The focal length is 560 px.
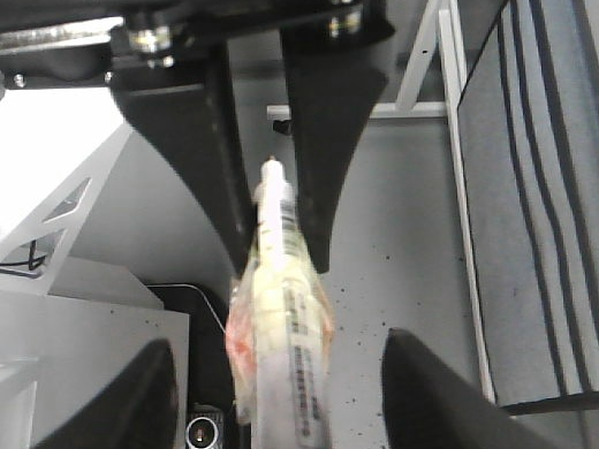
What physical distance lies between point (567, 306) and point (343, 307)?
0.67m

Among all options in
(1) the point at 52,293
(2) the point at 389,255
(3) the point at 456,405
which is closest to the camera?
(3) the point at 456,405

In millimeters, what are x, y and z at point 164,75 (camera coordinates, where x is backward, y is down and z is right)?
(-109, -29, -26)

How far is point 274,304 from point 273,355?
1.3 centimetres

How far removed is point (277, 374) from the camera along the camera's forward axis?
11.0 cm

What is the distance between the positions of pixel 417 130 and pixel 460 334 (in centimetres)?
44.0

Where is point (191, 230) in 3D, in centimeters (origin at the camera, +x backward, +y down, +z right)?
(-118.9, 1.3, -22.9)

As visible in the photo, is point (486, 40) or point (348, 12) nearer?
point (348, 12)

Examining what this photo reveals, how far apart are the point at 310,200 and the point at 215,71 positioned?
4.2cm

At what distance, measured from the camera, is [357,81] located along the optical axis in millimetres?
116

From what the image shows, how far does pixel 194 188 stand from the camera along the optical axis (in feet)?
0.43

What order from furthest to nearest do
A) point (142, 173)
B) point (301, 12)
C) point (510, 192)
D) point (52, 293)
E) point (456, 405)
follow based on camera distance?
point (142, 173) → point (52, 293) → point (510, 192) → point (301, 12) → point (456, 405)

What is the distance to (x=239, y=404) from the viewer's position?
0.14 metres

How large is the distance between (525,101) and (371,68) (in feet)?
1.54

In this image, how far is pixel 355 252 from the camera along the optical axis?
1.16m

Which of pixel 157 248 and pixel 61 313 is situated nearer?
pixel 61 313

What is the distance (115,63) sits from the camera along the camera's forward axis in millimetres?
108

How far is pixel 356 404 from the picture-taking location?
3.459ft

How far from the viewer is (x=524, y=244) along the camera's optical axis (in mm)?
541

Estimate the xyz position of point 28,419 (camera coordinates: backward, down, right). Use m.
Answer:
(-0.492, 0.171, -0.238)

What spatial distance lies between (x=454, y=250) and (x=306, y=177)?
106.0cm

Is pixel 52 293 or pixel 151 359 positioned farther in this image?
pixel 52 293

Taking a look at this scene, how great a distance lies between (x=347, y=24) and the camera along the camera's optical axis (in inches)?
4.27
